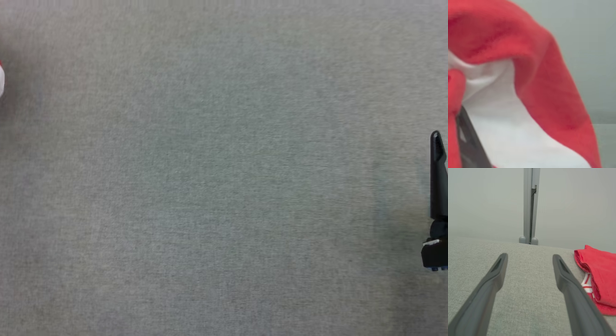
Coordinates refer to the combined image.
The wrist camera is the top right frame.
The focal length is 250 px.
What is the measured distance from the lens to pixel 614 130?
33.3 centimetres

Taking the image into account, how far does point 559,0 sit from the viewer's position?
0.479 meters

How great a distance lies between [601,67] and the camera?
1.871 feet

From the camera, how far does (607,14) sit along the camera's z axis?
503 millimetres

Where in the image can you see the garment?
(505, 42)

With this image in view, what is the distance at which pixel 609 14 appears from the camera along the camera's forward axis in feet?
1.653

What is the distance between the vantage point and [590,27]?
51.7 cm
